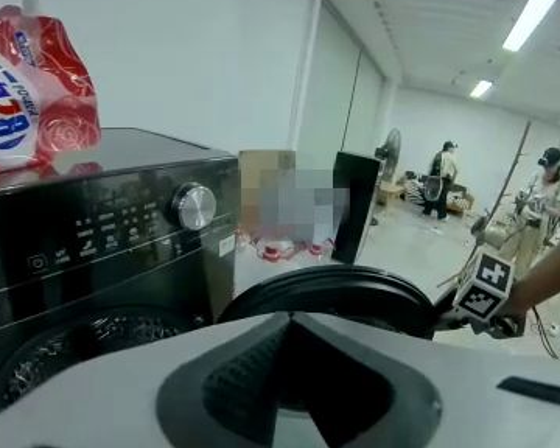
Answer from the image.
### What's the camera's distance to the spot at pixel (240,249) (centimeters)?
Looks like 102cm.

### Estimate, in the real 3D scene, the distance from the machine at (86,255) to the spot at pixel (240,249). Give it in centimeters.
I'd say 81cm.

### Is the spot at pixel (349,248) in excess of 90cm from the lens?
Yes.

